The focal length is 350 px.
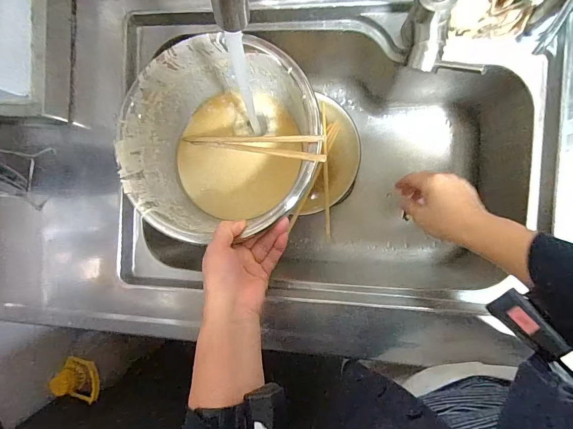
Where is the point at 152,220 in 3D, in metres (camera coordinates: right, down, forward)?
(-0.163, 0.007, 0.430)

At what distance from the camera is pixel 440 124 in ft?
2.113

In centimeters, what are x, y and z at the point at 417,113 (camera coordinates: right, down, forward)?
(24.4, -18.9, 65.7)

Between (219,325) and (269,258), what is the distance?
0.108 metres

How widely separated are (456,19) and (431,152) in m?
0.267

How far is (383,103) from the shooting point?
0.674 meters

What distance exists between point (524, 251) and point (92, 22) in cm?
68.5

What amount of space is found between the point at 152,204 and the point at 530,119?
1.672 ft

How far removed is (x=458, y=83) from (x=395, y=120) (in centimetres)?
12.1

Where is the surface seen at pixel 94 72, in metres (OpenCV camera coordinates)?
(-0.320, -0.236, 0.588)

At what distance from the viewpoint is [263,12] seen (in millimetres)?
500

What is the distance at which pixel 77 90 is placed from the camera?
1.836ft

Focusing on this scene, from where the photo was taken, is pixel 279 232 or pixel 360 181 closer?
pixel 279 232

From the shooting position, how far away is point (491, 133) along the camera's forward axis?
22.83 inches

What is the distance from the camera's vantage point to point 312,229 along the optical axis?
71.4 cm

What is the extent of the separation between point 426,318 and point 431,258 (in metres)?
0.189

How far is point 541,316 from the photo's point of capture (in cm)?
32.6

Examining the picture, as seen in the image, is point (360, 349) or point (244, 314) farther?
point (360, 349)

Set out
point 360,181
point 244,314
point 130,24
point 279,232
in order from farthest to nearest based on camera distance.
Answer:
point 360,181 → point 130,24 → point 279,232 → point 244,314

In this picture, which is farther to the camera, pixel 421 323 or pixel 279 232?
pixel 421 323

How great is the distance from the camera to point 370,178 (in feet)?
2.358

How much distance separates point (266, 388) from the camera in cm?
32.0

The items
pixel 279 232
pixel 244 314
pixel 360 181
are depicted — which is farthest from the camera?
pixel 360 181
